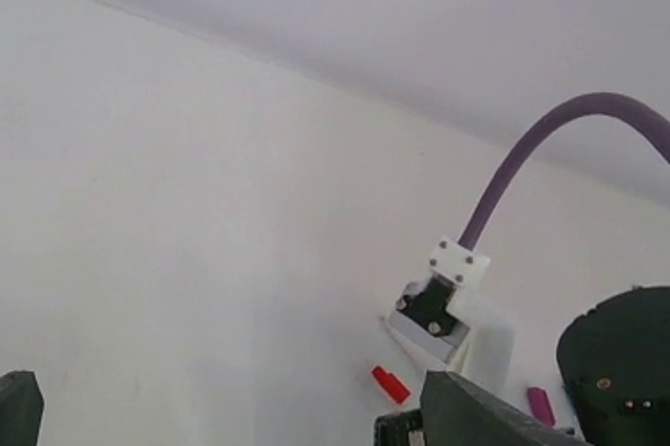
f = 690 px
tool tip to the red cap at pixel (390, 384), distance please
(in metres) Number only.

0.411

